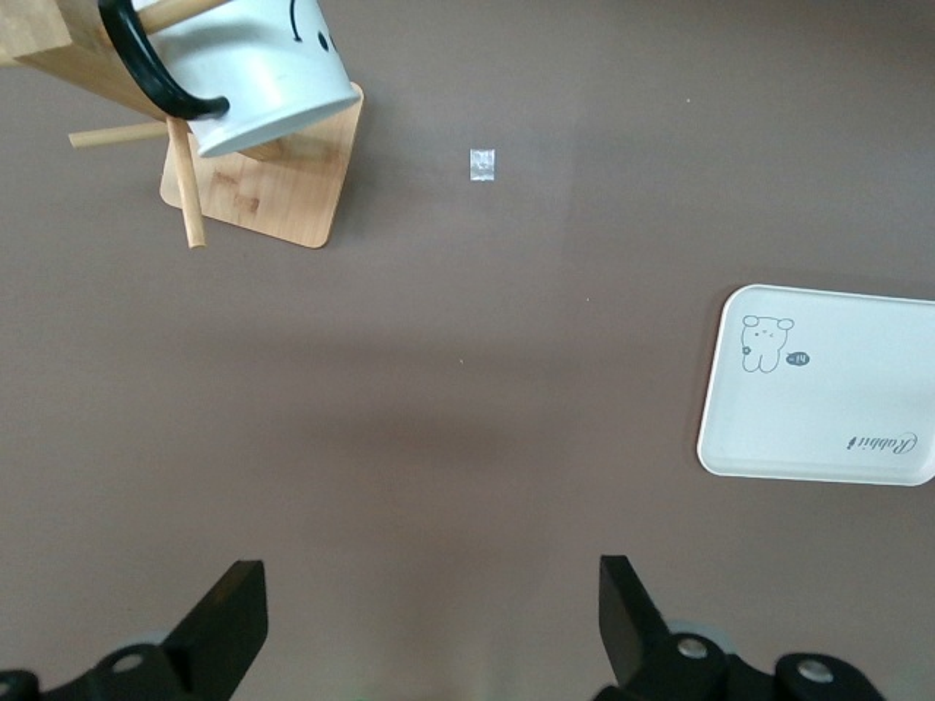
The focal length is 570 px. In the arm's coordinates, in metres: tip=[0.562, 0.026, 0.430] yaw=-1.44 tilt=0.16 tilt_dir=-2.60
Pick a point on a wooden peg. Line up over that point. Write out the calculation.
Wooden peg: at (180, 145)
Where the gripper would land: (434, 319)
Offset right in the image ~ -0.141 m
Offset up in the image ~ 0.145 m
Image right, in the arm's axes = (cos(yaw), sin(yaw)) = (cos(-1.44), sin(-1.44)) = (0.130, -0.991)
Image up, in the arm's axes = (-sin(yaw), cos(yaw)) = (0.991, 0.130)
Move = offset right * image right + offset up * image up = -0.141 * (0.130, -0.991) + 0.145 * (0.991, 0.130) = (0.125, 0.159) m
New position = tip + move = (0.562, 0.026) + (0.125, 0.159) = (0.687, 0.185) m
Distance to move = sqrt(0.125**2 + 0.159**2) = 0.202 m
Lined up before the move (within 0.02 m)? 0.202 >= 0.02, so no
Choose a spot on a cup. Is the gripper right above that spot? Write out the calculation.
Cup: at (252, 72)
Where the gripper would land: (434, 319)
Offset right in the image ~ -0.082 m
Offset up in the image ~ 0.171 m
Image right, in the arm's axes = (cos(yaw), sin(yaw)) = (cos(-1.44), sin(-1.44)) = (0.130, -0.991)
Image up, in the arm's axes = (-sin(yaw), cos(yaw)) = (0.991, 0.130)
Move = offset right * image right + offset up * image up = -0.082 * (0.130, -0.991) + 0.171 * (0.991, 0.130) = (0.159, 0.103) m
New position = tip + move = (0.562, 0.026) + (0.159, 0.103) = (0.721, 0.129) m
Distance to move = sqrt(0.159**2 + 0.103**2) = 0.189 m
Lined up (within 0.02 m)? 0.189 >= 0.02, so no
